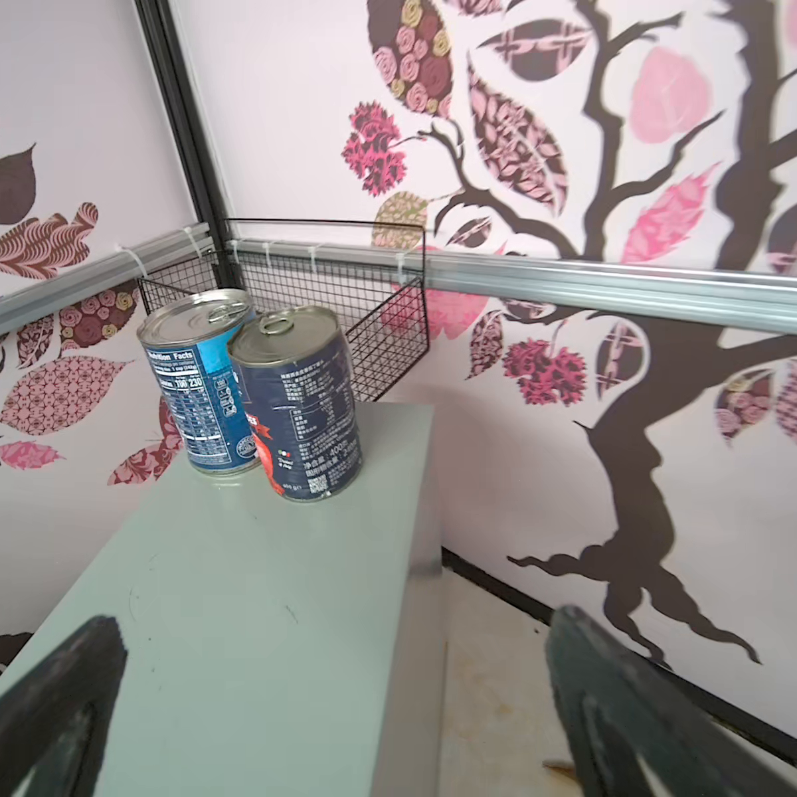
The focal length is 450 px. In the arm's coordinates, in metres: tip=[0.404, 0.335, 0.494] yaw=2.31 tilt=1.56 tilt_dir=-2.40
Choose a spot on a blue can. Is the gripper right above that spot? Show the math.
Blue can: pixel (200, 394)
Where the gripper would land: below the image
Gap right in the image ≈ -0.097 m
Gap up in the image ≈ 0.210 m
Image right, in the arm's axes = (cos(yaw), sin(yaw)) = (cos(2.31), sin(2.31)) = (-0.674, 0.739)
Image up, in the arm's axes = (-sin(yaw), cos(yaw)) = (-0.739, -0.674)
Move = gap right × image right + gap up × image up = -0.097 × (-0.674, 0.739) + 0.210 × (-0.739, -0.674) = (-0.090, -0.213) m
New position = tip + move = (0.404, 0.335) + (-0.090, -0.213) = (0.314, 0.122) m
Distance to move = √((-0.090)² + (-0.213)²) = 0.231 m
Lined up (within 0.02 m)? 0.231 ≥ 0.02, so no
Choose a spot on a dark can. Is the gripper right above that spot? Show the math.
Dark can: pixel (300, 414)
Where the gripper would land: below the image
Gap right in the image ≈ -0.025 m
Gap up in the image ≈ 0.173 m
Image right, in the arm's axes = (cos(yaw), sin(yaw)) = (cos(2.31), sin(2.31)) = (-0.674, 0.739)
Image up, in the arm's axes = (-sin(yaw), cos(yaw)) = (-0.739, -0.674)
Move = gap right × image right + gap up × image up = -0.025 × (-0.674, 0.739) + 0.173 × (-0.739, -0.674) = (-0.111, -0.135) m
New position = tip + move = (0.404, 0.335) + (-0.111, -0.135) = (0.293, 0.200) m
Distance to move = √((-0.111)² + (-0.135)²) = 0.175 m
Lined up (within 0.02 m)? 0.175 ≥ 0.02, so no
